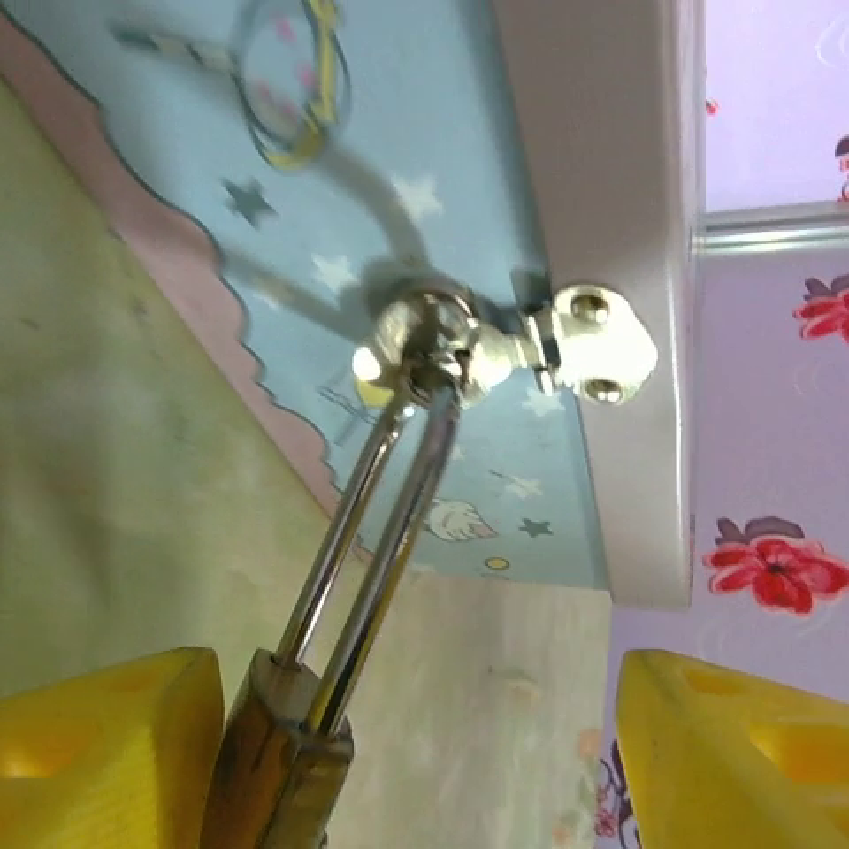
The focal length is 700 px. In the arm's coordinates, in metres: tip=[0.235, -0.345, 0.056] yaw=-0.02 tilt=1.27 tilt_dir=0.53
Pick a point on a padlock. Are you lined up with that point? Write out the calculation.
Padlock: at (278, 777)
Going straight down, the gripper lands at: (173, 609)
Offset right in the picture: about -0.022 m, ignoring height (the point only appears right of the landing spot because of the viewpoint)
Offset up in the picture: about -0.010 m
Picture right, in the arm's axes = (cos(yaw), sin(yaw)) = (cos(-0.02), sin(-0.02)) = (1.000, -0.020)
Picture up, in the arm's axes = (-sin(yaw), cos(yaw)) = (0.020, 1.000)
Move = offset right * picture right + offset up * picture up = -0.022 * (1.000, -0.020) + (-0.010) * (0.020, 1.000) = (-0.022, -0.010) m
Target = tip + move = (0.235, -0.345) + (-0.022, -0.010) = (0.213, -0.355) m
Length of the move = sqrt((-0.022)^2 + (-0.010)^2) = 0.024 m
Lined up (within 0.02 m)? 0.024 >= 0.02, so no
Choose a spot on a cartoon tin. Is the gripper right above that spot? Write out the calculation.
Cartoon tin: at (446, 105)
Going straight down, the gripper lands at: (173, 609)
Offset right in the picture: about -0.024 m, ignoring height (the point only appears right of the landing spot because of the viewpoint)
Offset up in the picture: about 0.061 m
Picture right, in the arm's axes = (cos(yaw), sin(yaw)) = (cos(-0.02), sin(-0.02)) = (1.000, -0.020)
Picture up, in the arm's axes = (-sin(yaw), cos(yaw)) = (0.020, 1.000)
Move = offset right * picture right + offset up * picture up = -0.024 * (1.000, -0.020) + 0.061 * (0.020, 1.000) = (-0.023, 0.061) m
Target = tip + move = (0.235, -0.345) + (-0.023, 0.061) = (0.212, -0.284) m
Length of the move = sqrt((-0.023)^2 + 0.061^2) = 0.065 m
Lined up (within 0.02 m)? 0.065 >= 0.02, so no
